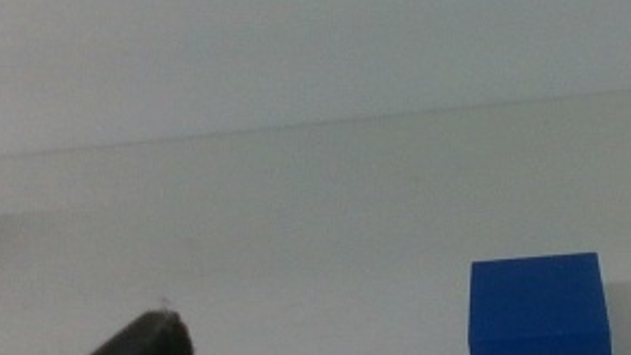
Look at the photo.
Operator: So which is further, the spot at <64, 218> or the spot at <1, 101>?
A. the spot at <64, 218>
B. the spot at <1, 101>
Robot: B.
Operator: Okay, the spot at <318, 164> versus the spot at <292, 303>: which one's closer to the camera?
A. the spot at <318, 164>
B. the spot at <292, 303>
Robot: B.
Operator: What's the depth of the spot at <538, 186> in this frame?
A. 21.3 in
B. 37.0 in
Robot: A.
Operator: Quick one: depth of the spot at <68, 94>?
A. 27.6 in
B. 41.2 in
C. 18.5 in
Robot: A.
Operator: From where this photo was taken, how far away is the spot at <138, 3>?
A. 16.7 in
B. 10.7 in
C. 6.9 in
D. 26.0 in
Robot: D.
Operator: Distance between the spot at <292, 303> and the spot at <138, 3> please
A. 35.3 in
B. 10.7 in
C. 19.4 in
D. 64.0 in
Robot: B.
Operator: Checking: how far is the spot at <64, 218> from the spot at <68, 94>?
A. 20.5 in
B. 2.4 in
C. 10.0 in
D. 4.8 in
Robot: D.
